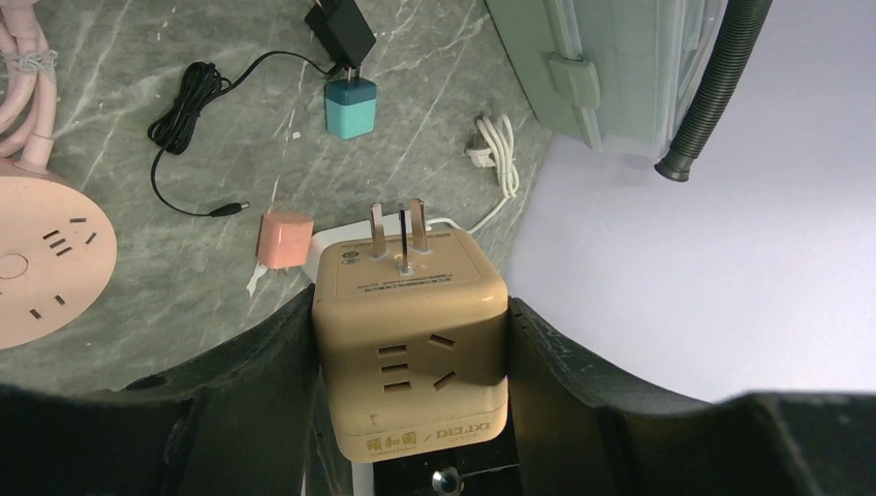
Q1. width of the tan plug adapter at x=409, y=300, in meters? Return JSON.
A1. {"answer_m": 0.053}

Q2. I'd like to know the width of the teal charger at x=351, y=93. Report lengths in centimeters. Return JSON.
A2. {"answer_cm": 4.4}

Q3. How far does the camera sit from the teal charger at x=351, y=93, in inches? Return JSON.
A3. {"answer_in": 14.9}

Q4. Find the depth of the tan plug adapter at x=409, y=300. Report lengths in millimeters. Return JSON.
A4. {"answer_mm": 122}

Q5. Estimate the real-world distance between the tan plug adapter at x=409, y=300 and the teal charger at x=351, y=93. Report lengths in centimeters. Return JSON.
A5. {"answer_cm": 30.1}

